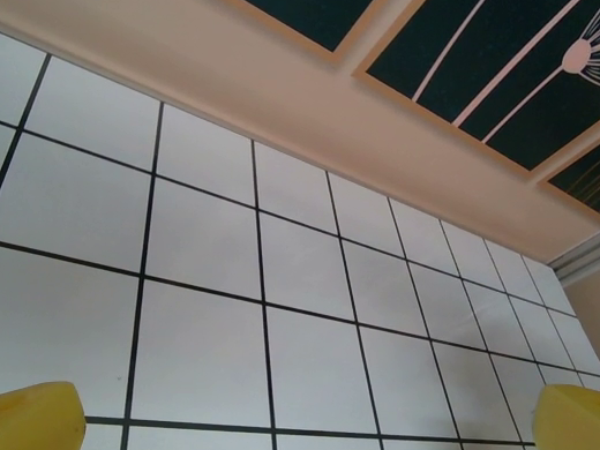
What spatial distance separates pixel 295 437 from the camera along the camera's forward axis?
0.316 meters

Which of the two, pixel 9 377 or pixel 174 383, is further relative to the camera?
pixel 174 383

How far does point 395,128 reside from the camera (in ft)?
1.798

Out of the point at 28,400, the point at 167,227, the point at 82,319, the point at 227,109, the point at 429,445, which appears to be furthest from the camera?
the point at 227,109

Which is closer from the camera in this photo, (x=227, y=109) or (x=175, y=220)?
(x=175, y=220)

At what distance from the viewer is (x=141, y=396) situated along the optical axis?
273 millimetres

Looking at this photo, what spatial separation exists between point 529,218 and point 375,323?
0.423m

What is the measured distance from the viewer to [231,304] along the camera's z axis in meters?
0.352

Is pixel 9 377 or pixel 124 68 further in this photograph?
pixel 124 68

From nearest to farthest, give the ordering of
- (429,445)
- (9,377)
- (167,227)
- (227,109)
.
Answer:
(9,377)
(167,227)
(429,445)
(227,109)

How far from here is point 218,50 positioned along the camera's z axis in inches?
17.61

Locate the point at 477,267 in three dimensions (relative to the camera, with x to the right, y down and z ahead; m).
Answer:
(0.244, 0.058, 0.625)

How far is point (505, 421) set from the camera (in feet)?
1.521

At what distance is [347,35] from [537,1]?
0.610 feet

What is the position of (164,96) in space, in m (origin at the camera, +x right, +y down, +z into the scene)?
(-0.133, -0.126, 0.452)

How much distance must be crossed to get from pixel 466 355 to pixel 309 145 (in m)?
0.297

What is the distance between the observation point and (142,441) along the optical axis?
0.258 meters

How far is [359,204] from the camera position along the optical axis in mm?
542

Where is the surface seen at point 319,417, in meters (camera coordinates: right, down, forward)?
(0.014, 0.144, 0.337)

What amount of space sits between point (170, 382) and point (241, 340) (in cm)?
6.5

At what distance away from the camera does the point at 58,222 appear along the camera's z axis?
309mm

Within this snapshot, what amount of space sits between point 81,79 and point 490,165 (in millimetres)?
500

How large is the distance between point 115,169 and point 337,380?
0.808 ft
